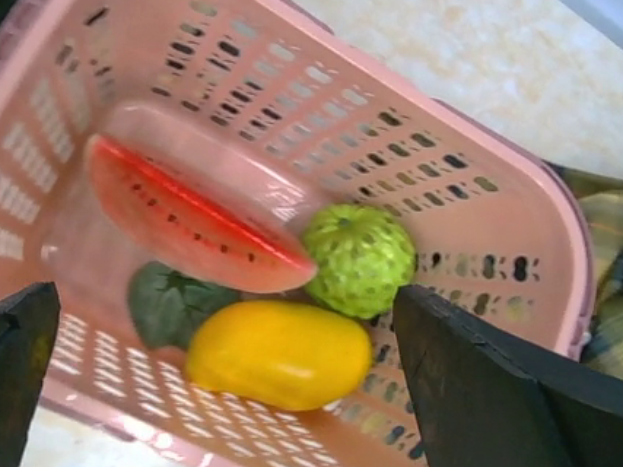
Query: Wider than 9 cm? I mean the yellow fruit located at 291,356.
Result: nope
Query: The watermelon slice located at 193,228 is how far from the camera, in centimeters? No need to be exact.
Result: 35
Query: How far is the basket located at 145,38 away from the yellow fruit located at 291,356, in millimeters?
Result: 206
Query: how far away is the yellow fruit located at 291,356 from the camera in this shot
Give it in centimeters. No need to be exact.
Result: 35
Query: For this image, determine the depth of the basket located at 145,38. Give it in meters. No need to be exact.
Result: 0.30
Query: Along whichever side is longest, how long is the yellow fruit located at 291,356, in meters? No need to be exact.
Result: 0.11
